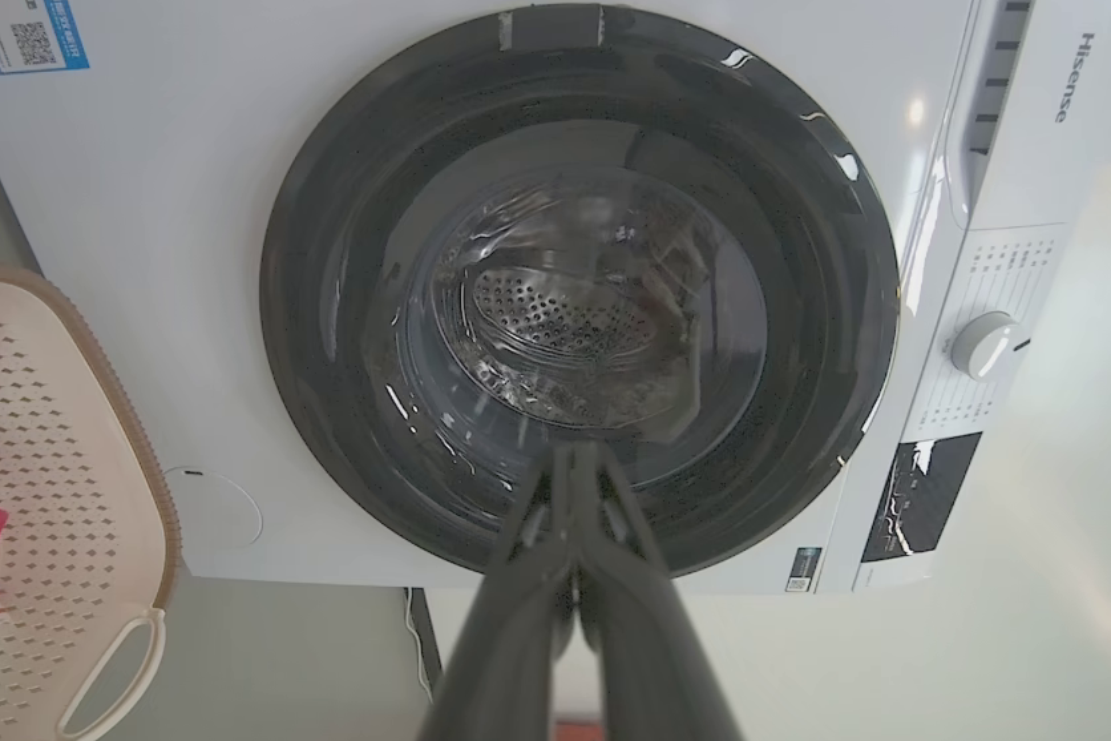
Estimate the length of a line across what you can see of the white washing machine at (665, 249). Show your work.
Real size ≈ 82.2 cm
Edge pixels: (33, 249), (1059, 249)
Size in pixels = 1059 - 33 = 1026 px
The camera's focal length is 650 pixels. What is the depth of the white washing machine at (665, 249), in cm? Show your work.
Depth = focal length × real size / size in pixels = 650 × 82.2 / 1026 = 52.1 cm
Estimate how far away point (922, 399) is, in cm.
56.5
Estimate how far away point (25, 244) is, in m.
0.542
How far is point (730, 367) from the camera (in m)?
0.564
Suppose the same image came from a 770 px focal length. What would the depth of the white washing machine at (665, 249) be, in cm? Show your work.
Depth = focal length × real size / size in pixels = 770 × 82.2 / 1026 = 61.7 cm
